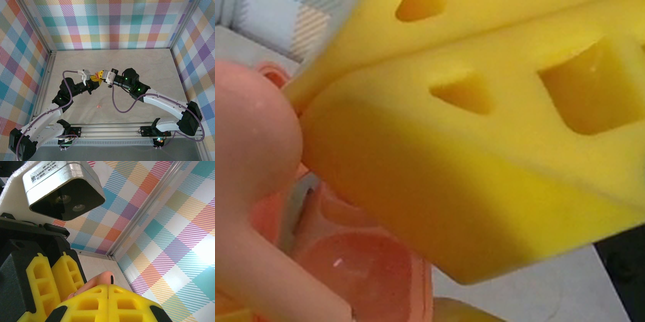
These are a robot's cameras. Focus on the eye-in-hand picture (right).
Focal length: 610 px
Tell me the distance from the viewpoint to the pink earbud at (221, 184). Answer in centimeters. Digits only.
5.6
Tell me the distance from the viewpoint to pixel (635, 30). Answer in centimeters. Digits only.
7.0
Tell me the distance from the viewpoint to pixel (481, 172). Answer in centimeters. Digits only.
6.3
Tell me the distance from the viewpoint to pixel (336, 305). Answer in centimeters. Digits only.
6.4
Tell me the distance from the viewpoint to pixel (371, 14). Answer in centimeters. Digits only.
6.1
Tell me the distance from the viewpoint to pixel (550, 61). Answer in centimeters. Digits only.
6.8
